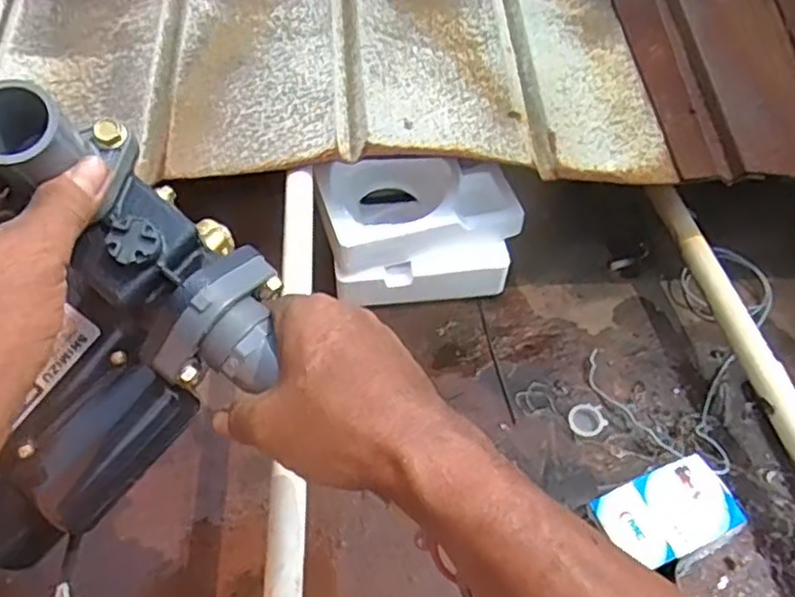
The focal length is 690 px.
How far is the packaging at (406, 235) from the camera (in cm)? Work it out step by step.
Opposite edges: (322, 223), (524, 223)
True span ~ 23.9 cm
Span in pixels = 524 - 322 = 202 px
Distance from the camera = focal length * true span / span in pixels = 690 * 23.9 / 202 = 81.6 cm
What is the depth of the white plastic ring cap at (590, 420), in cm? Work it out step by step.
Opposite edges: (567, 420), (608, 420)
True span ~ 4.4 cm
Span in pixels = 608 - 567 = 41 px
Distance from the camera = focal length * true span / span in pixels = 690 * 4.4 / 41 = 74.0 cm
